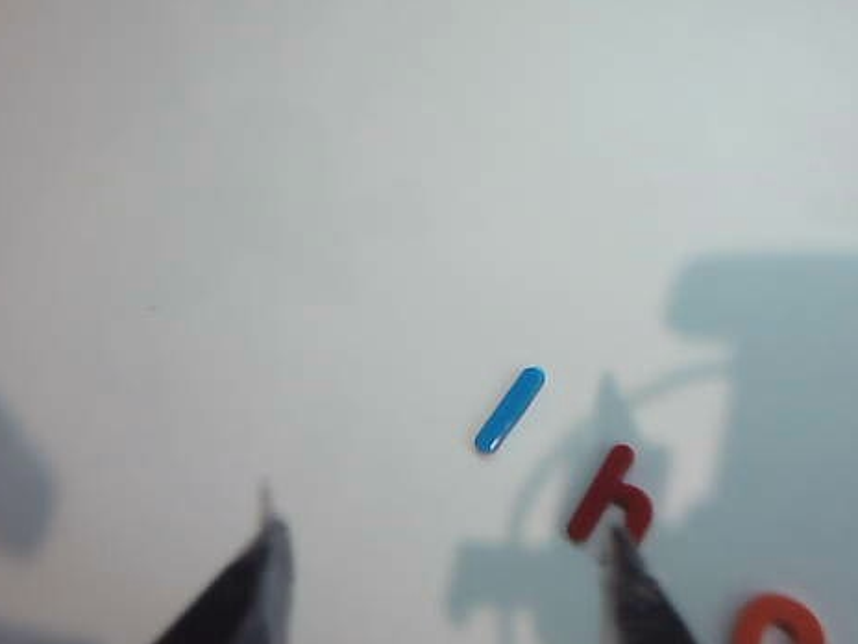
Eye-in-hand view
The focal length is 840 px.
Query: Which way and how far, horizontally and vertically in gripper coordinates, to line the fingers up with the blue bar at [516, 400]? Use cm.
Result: 0.5 right, 11.5 down
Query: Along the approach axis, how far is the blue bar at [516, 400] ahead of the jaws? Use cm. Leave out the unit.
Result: 14.2
